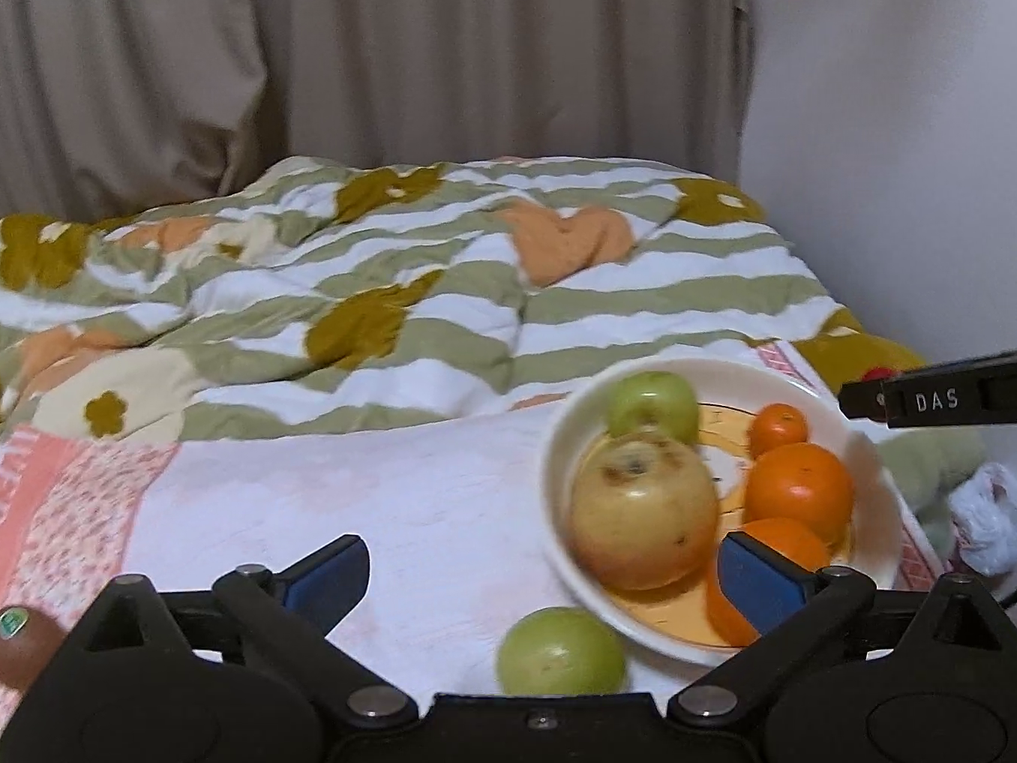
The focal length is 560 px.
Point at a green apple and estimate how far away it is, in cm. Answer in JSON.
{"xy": [652, 399], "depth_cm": 29.1}
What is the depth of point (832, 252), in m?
0.97
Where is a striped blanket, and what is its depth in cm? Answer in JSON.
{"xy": [327, 297], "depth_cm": 76.0}
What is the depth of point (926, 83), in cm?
60.6
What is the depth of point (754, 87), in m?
1.07
